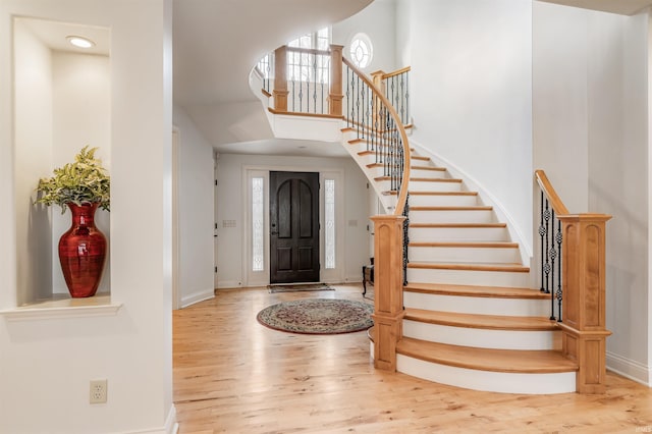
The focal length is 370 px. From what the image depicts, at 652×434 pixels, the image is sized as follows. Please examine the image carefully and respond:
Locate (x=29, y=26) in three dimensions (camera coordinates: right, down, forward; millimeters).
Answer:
(-1504, -962, 1896)

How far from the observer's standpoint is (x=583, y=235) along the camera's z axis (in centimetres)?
257

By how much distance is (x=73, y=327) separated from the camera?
186cm

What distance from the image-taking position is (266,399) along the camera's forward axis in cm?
245

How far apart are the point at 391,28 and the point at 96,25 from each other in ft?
23.0

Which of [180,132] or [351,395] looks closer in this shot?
[351,395]

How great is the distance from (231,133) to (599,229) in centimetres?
428

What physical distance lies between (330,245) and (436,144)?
267cm

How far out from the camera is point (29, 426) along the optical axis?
1.83 meters

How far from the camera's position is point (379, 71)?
662 cm

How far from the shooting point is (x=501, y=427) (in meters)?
2.12

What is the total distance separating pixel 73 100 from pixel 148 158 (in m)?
0.72

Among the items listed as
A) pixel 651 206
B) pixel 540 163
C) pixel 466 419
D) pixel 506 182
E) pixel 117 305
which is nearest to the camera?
pixel 117 305

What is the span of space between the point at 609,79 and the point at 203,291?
522 centimetres

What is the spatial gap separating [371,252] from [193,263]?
328 centimetres

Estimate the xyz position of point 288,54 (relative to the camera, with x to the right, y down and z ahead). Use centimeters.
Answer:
(-73, -318, 732)

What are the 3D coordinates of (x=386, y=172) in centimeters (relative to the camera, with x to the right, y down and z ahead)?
(79, -58, 487)

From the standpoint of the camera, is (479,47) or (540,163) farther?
(479,47)

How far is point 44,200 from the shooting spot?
1.95 m

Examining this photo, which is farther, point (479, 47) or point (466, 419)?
point (479, 47)

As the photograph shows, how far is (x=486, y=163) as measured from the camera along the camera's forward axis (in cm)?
450

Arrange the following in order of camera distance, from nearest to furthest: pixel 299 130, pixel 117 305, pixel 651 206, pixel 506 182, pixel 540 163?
1. pixel 117 305
2. pixel 651 206
3. pixel 540 163
4. pixel 506 182
5. pixel 299 130

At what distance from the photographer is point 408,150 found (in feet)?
13.0
